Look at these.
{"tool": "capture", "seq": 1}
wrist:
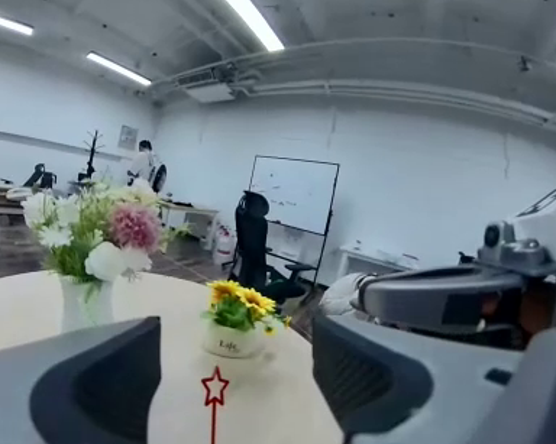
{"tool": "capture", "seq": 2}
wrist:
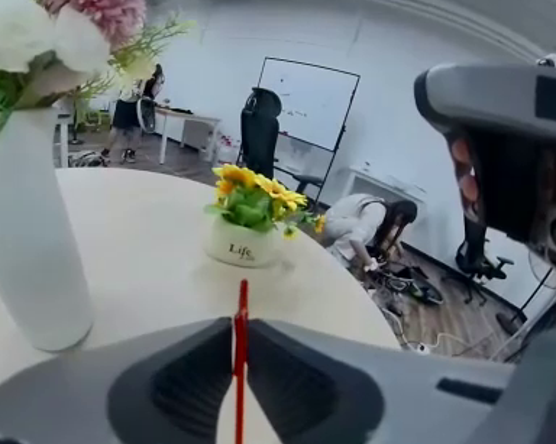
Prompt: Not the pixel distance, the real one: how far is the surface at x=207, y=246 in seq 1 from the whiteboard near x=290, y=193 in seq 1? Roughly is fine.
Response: Around 1.7 metres

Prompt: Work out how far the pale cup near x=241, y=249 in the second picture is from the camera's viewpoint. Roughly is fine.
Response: Around 0.4 metres

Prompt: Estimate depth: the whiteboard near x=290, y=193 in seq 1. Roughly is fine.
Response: Around 2.8 metres

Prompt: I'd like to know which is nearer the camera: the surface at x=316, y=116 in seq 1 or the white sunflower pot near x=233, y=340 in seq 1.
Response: The white sunflower pot near x=233, y=340 in seq 1

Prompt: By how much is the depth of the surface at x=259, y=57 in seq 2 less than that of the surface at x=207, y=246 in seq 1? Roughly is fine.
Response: 0.8 metres

